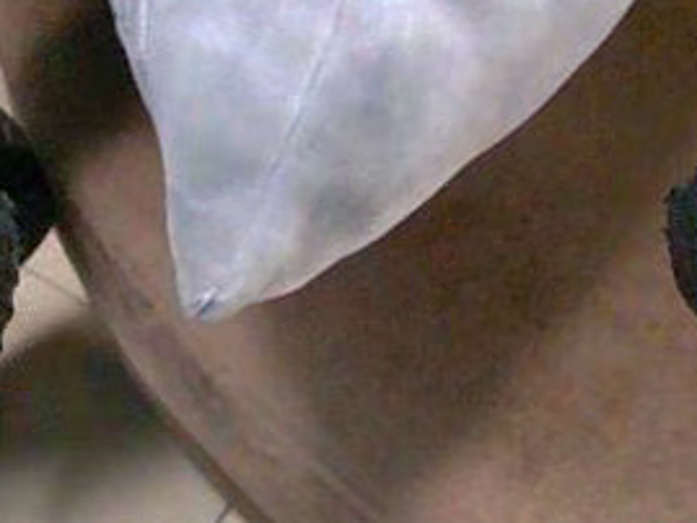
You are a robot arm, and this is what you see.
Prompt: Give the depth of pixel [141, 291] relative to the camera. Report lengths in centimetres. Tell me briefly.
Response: Looks like 42.5 cm.

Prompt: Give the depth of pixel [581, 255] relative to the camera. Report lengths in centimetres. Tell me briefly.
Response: Looks like 41.4 cm.

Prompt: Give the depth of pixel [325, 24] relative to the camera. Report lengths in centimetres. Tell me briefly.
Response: Looks like 21.9 cm.

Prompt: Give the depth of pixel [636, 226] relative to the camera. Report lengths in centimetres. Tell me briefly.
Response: Looks like 42.0 cm.

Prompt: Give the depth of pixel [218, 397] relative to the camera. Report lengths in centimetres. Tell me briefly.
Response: Looks like 42.4 cm.

